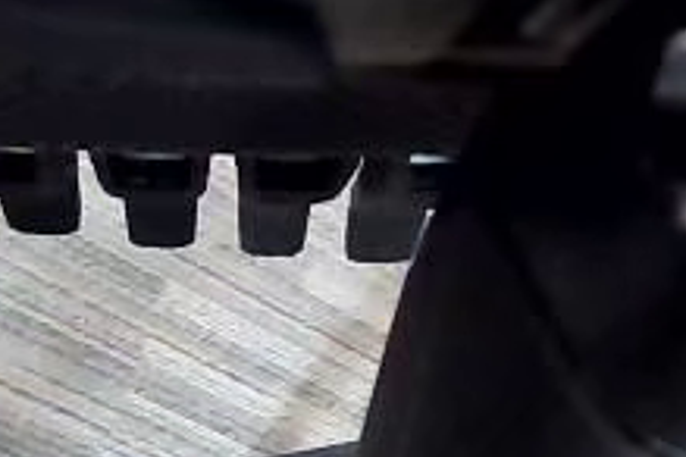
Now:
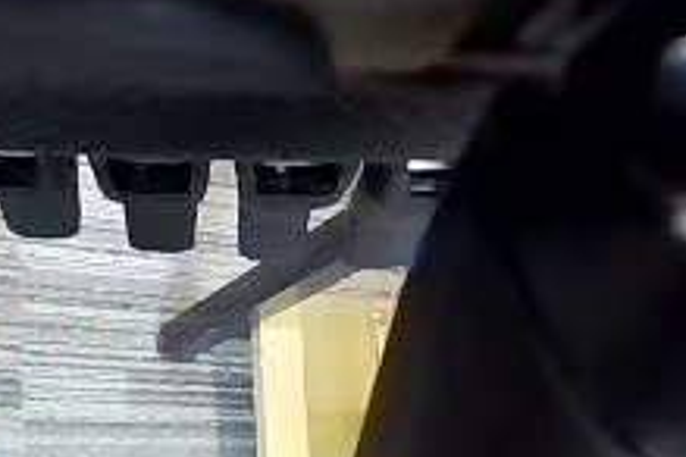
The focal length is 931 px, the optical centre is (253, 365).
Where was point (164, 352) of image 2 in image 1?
out of view
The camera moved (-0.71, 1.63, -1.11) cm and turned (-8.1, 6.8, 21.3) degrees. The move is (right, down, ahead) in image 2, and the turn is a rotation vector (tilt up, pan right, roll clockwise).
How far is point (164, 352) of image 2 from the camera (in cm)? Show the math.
In image 1: out of view, so can't triangulate
Depth: about 64.6 cm
